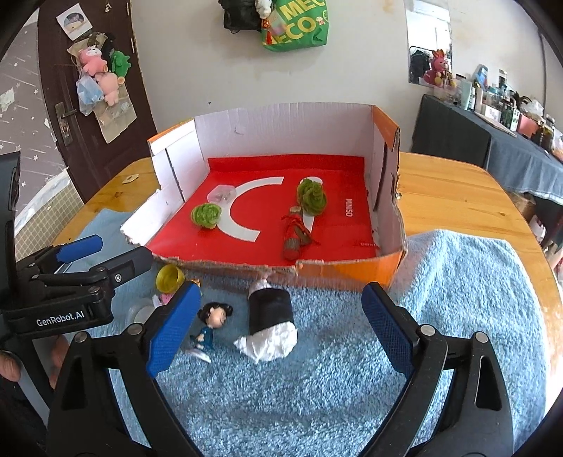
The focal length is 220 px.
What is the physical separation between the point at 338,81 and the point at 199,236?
117.7 cm

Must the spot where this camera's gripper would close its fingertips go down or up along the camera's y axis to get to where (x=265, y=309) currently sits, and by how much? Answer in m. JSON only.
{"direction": "down", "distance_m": 0.025}

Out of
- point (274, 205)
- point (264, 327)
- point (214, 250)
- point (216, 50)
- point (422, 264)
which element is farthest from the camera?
point (216, 50)

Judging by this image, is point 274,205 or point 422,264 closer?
point 422,264

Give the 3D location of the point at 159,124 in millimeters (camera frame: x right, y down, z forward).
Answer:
(-935, -778, 1375)

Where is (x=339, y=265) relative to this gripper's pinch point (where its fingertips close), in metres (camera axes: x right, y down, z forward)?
(0.036, -0.011, 0.001)

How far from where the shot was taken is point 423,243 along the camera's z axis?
0.185m

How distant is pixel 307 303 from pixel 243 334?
5.8 centimetres

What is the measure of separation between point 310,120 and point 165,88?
146.7 cm

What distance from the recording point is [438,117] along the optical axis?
75.9 centimetres

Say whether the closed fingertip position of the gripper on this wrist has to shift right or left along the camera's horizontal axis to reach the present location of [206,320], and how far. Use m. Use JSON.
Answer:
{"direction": "left", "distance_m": 0.060}

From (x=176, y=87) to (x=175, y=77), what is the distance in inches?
3.00

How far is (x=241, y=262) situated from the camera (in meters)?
0.204

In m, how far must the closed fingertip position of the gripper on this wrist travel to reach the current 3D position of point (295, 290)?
0.058

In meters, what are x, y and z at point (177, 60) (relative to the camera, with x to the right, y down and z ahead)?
(-0.670, -1.073, 1.004)

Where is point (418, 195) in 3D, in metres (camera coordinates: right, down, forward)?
(0.200, -0.041, 0.266)

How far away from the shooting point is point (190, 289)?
0.326ft

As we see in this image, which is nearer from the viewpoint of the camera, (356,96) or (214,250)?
(214,250)

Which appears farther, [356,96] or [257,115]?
[356,96]

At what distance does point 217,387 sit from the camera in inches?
4.79

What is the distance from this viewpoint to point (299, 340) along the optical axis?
5.74 inches

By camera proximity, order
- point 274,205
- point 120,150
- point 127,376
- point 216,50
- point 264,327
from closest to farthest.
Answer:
point 127,376 < point 264,327 < point 274,205 < point 216,50 < point 120,150

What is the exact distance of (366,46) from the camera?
0.800 m

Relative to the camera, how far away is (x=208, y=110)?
1255mm

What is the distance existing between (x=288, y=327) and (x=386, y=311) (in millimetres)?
78

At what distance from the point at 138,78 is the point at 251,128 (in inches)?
60.69

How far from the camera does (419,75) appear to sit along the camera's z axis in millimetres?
817
